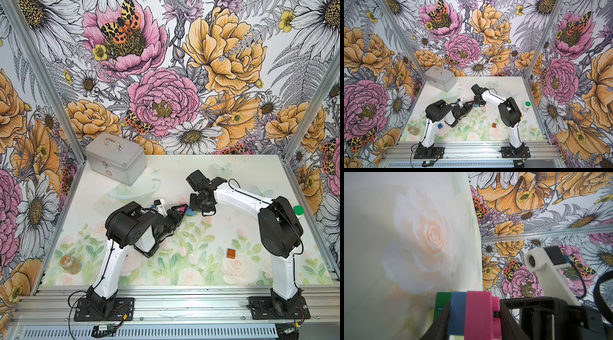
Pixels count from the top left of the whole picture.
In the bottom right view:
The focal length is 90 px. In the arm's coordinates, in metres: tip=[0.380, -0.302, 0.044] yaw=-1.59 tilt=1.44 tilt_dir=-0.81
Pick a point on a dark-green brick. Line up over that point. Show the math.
Dark-green brick: pixel (443, 300)
Where the gripper would land: (445, 305)
Gap right in the image ≈ -0.002 m
Gap up in the image ≈ 0.005 m
Image right, in the arm's axes = (cos(yaw), sin(yaw)) = (cos(-1.59), sin(-1.59)) = (-0.019, -1.000)
Image up, in the arm's axes = (-sin(yaw), cos(yaw)) = (1.000, -0.019)
Move = gap right * image right + gap up * image up = -0.002 * (-0.019, -1.000) + 0.005 * (1.000, -0.019) = (0.005, 0.002) m
Goal = tip + move = (0.380, -0.302) + (0.005, 0.002) = (0.385, -0.300) m
Distance to move = sqrt(0.005^2 + 0.002^2) = 0.005 m
Lined up before the move (within 0.02 m)? 0.005 < 0.02, so yes
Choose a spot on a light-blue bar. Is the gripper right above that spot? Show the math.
Light-blue bar: pixel (457, 310)
Where the gripper would land: (445, 305)
Gap right in the image ≈ -0.023 m, after correcting for the viewing angle (in raw pixels, the point is right of the landing spot)
Gap up in the image ≈ 0.002 m
Image right, in the arm's axes = (cos(yaw), sin(yaw)) = (cos(-1.59), sin(-1.59)) = (-0.019, -1.000)
Image up, in the arm's axes = (-sin(yaw), cos(yaw)) = (1.000, -0.019)
Move = gap right * image right + gap up * image up = -0.023 * (-0.019, -1.000) + 0.002 * (1.000, -0.019) = (0.002, 0.023) m
Goal = tip + move = (0.380, -0.302) + (0.002, 0.023) = (0.382, -0.279) m
Distance to move = sqrt(0.002^2 + 0.023^2) = 0.023 m
Lined up (within 0.02 m)? 0.023 >= 0.02, so no
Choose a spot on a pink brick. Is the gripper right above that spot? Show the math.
Pink brick: pixel (479, 314)
Where the gripper would land: (445, 305)
Gap right in the image ≈ -0.033 m, after correcting for the viewing angle (in raw pixels, the point is right of the landing spot)
Gap up in the image ≈ 0.001 m
Image right, in the arm's axes = (cos(yaw), sin(yaw)) = (cos(-1.59), sin(-1.59)) = (-0.019, -1.000)
Image up, in the arm's axes = (-sin(yaw), cos(yaw)) = (1.000, -0.019)
Move = gap right * image right + gap up * image up = -0.033 * (-0.019, -1.000) + 0.001 * (1.000, -0.019) = (0.002, 0.033) m
Goal = tip + move = (0.380, -0.302) + (0.002, 0.033) = (0.382, -0.269) m
Distance to move = sqrt(0.002^2 + 0.033^2) = 0.033 m
Lined up (within 0.02 m)? 0.033 >= 0.02, so no
